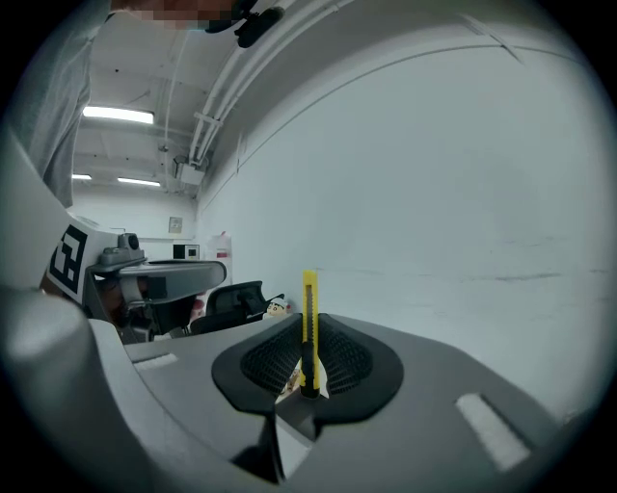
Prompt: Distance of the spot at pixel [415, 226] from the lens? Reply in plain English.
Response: Estimated at 43.0 cm.

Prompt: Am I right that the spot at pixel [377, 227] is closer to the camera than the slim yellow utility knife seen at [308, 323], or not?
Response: No

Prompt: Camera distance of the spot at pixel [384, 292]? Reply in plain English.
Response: Maybe 49.8 cm.

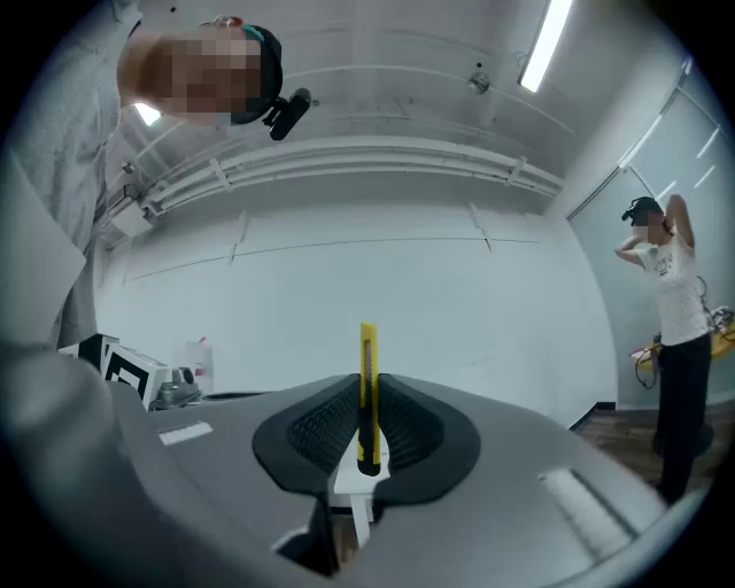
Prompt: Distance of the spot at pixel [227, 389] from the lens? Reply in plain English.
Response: Estimated at 101.3 cm.

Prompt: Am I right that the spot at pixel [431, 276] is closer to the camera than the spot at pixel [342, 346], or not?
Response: No

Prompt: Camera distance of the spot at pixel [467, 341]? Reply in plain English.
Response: Maybe 116.3 cm.

